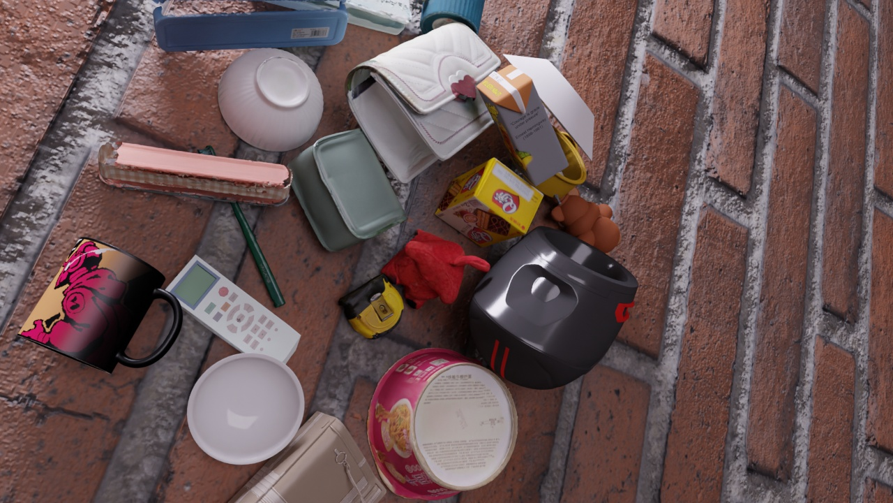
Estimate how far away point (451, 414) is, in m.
0.699
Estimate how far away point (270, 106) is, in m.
0.683
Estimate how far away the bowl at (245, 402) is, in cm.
64.7
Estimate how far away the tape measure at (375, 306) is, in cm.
73.9
